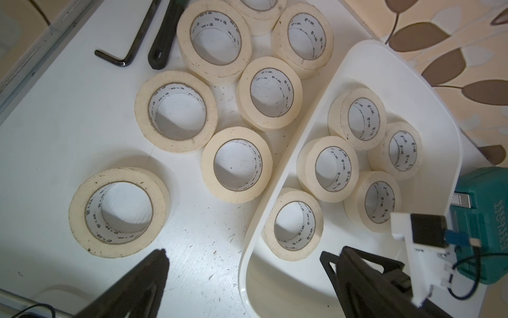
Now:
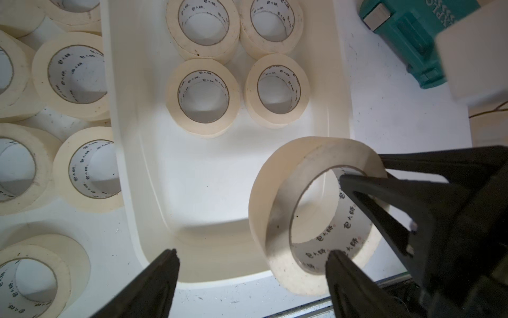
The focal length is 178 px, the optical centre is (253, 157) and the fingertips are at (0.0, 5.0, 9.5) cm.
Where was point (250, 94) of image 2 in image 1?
[361, 190]
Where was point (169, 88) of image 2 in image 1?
[316, 146]
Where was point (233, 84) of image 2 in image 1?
[356, 175]
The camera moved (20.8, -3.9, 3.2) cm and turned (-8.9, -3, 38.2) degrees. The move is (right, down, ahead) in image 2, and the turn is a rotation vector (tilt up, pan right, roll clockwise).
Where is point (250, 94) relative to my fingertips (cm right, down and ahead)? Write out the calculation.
Same point in image 1: (361, 190)
Lens distortion: small
Without the rotation = (361, 190) rotated by (8.9, 3, -38.2) degrees = (363, 84)
Disparity in x = 363 - 250 = 113 px
Pixels from centre = 363 - 253 = 110 px
Depth = (focal length * move right - pixels from centre * move ahead) / disparity = (178 * 20.8 - 110 * 3.2) / 113 = (3702.4 - 352) / 113 = 3350.4 / 113 = 29.6 cm
Right of the camera ~ -0.5 cm
Down from the camera ~ -9.9 cm
From the fingertips = (right, down, depth) - fingertips = (-0.5, -9.9, 29.6) - (0.0, 5.0, 9.5) = (-0.5, -14.9, 20.1) cm
Would closing now pinch that exact spot? no
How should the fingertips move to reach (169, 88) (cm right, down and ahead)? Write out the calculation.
Same point in image 1: (316, 146)
Lens distortion: small
Without the rotation = (316, 146) rotated by (8.9, 3, -38.2) degrees = (298, 77)
Disparity in x = 298 - 169 = 129 px
Pixels from centre = 298 - 253 = 45 px
Depth = (focal length * move right - pixels from centre * move ahead) / disparity = (178 * 20.8 - 45 * 3.2) / 129 = (3702.4 - 144) / 129 = 3558.4 / 129 = 27.6 cm
Right of the camera ~ -13.0 cm
Down from the camera ~ -10.1 cm
From the fingertips = (right, down, depth) - fingertips = (-13.0, -10.1, 27.6) - (0.0, 5.0, 9.5) = (-13.0, -15.1, 18.1) cm
Would closing now pinch that exact spot? no
